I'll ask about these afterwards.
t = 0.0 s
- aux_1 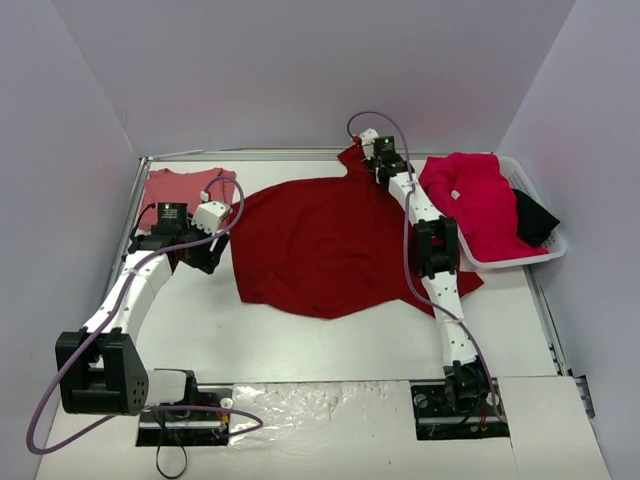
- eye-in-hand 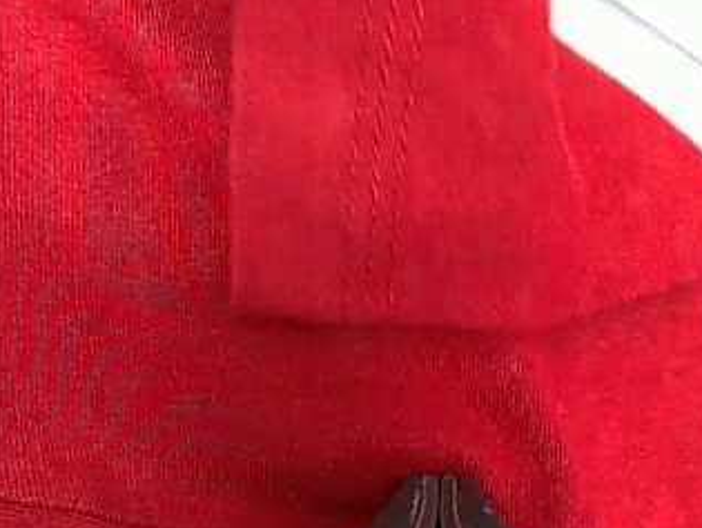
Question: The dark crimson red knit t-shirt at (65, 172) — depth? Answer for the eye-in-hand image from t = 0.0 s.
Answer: about 119 millimetres

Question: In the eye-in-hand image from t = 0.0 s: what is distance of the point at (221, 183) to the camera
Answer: about 124 millimetres

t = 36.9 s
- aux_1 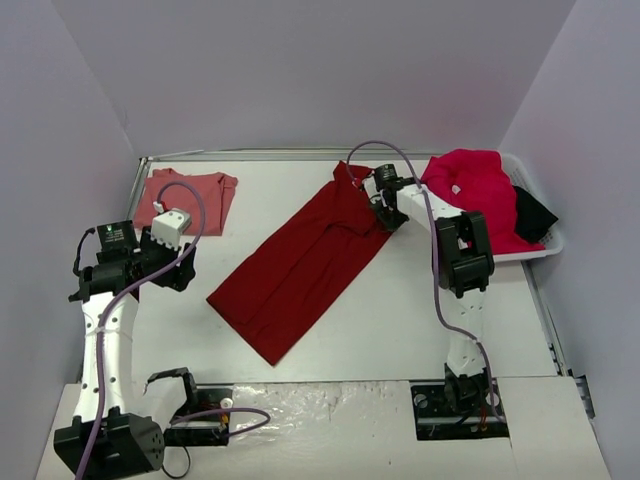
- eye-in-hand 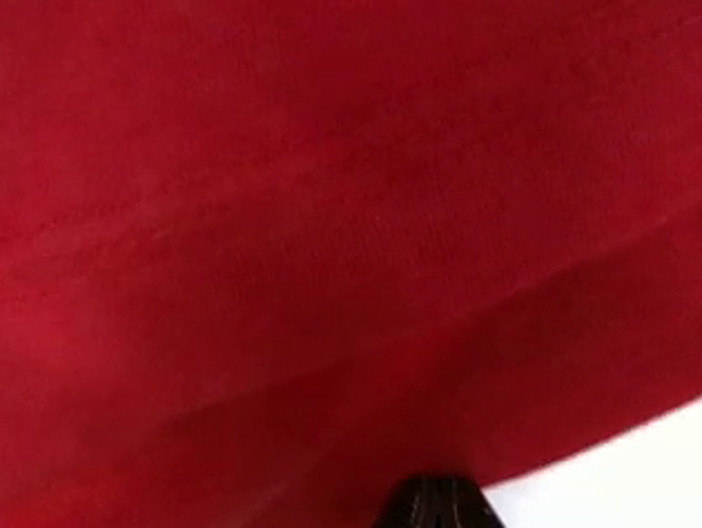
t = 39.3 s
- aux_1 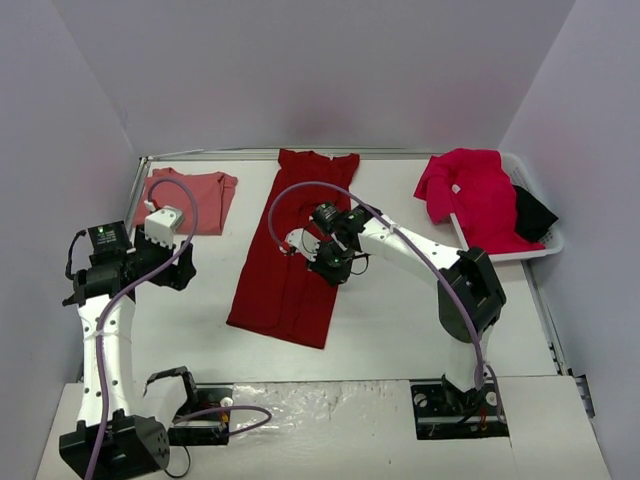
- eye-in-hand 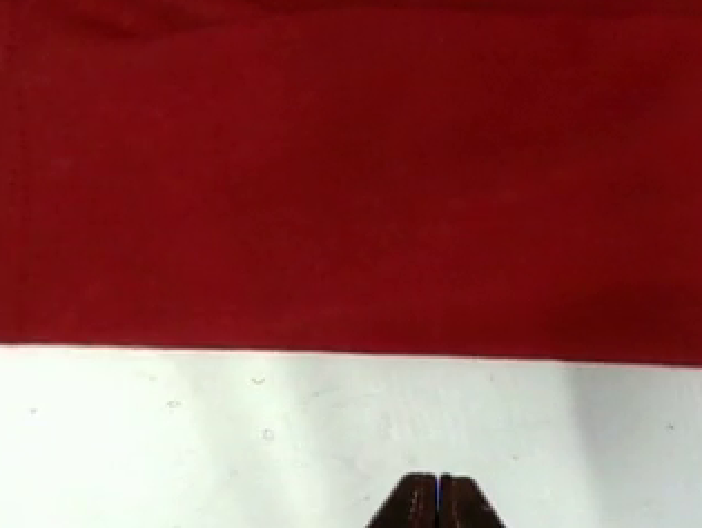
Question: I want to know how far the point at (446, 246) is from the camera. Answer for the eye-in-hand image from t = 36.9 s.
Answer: about 118 millimetres

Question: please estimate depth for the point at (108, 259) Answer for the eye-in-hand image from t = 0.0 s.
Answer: about 120 millimetres

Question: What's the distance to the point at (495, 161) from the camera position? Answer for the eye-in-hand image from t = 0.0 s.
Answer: about 130 millimetres

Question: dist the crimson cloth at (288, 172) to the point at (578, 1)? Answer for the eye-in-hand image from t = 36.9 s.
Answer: about 42 millimetres

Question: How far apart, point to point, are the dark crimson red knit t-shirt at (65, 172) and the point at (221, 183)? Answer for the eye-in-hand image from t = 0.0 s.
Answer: about 20 millimetres

